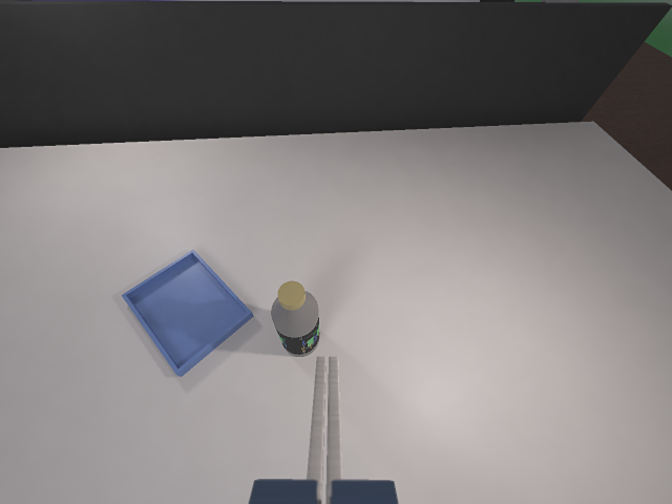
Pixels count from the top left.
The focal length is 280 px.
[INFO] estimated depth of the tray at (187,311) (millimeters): 458
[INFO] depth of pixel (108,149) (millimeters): 681
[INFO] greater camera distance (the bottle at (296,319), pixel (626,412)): pixel (626,412)
